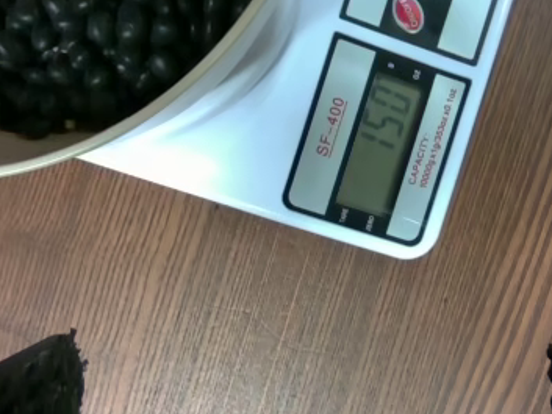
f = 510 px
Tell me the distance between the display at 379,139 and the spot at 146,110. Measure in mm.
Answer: 101 mm
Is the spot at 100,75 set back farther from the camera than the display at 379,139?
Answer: No
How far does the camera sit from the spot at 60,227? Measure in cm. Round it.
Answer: 22 cm
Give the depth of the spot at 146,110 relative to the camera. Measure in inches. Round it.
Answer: 4 in
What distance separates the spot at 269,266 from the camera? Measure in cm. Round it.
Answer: 21 cm
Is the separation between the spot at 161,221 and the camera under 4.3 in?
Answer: No
